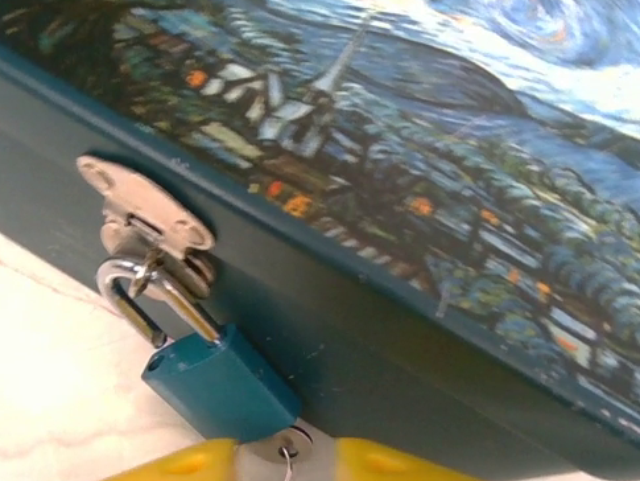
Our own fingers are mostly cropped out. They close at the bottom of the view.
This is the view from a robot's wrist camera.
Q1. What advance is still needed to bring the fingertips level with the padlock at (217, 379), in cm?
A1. Moving straight along its axis, the tool tip reaches the level of the padlock at (217, 379) after 1.3 cm.

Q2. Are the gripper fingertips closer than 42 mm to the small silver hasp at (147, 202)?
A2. No.

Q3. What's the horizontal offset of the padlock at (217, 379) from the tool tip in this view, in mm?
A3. The lateral shift required before the jaws line up with the padlock at (217, 379) is 13 mm to the left.

